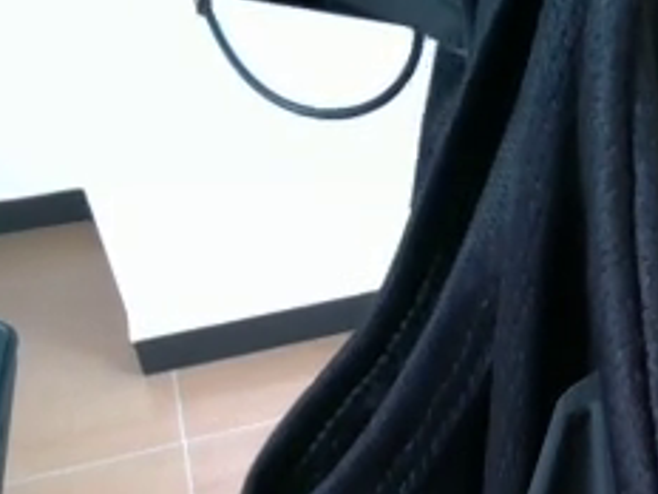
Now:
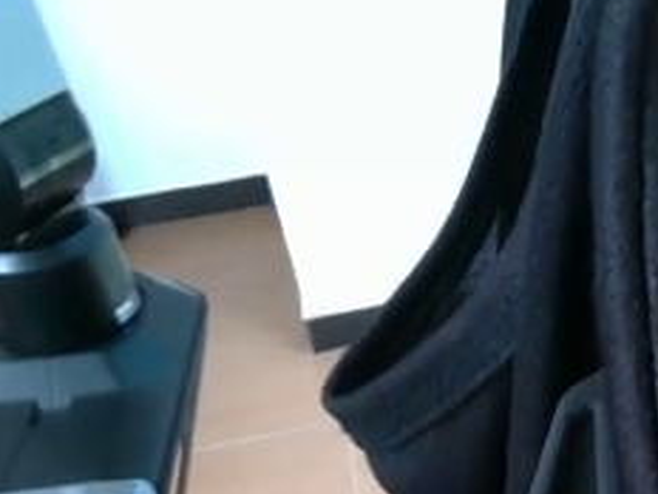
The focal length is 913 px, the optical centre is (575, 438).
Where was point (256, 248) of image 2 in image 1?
[74, 267]
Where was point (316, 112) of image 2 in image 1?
[134, 125]
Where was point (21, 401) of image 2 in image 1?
out of view
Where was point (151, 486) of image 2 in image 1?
out of view
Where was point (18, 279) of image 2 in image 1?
out of view
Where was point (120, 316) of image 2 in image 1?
out of view
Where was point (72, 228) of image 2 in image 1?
out of view
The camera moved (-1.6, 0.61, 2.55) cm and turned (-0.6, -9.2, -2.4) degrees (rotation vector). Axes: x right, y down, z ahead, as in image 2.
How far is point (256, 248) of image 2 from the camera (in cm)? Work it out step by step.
In image 1: (74, 267)
Lens distortion: small
Without the rotation = (74, 267) rotated by (0.6, 9.2, 2.4) degrees = (257, 253)
Disparity in y = 253 - 248 = 5 px, too small to triangulate
Depth by eye: about 238.3 cm
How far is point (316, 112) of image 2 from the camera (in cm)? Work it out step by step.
In image 1: (134, 125)
Lens distortion: small
Without the rotation = (134, 125) rotated by (0.6, 9.2, 2.4) degrees = (314, 119)
Disparity in y = 119 - 112 = 7 px, too small to triangulate
Depth by eye: about 183.9 cm
